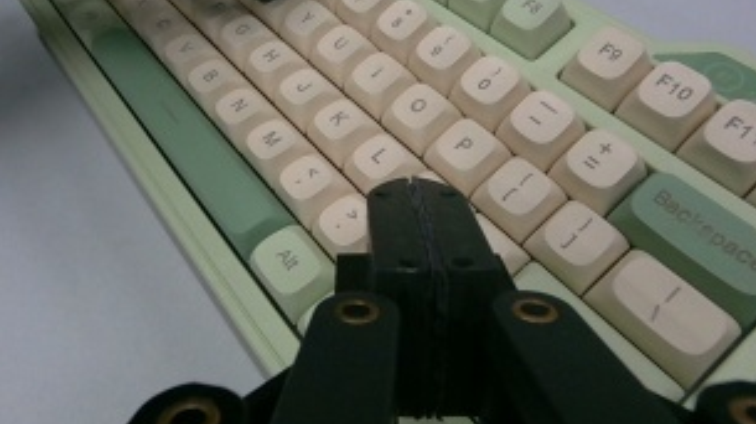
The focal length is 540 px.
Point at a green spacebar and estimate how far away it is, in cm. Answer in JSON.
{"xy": [246, 209], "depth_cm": 15.2}
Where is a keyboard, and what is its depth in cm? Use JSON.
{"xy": [668, 174], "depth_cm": 12.9}
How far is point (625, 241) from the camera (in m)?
0.13
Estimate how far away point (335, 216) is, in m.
0.14
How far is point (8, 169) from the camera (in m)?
0.21
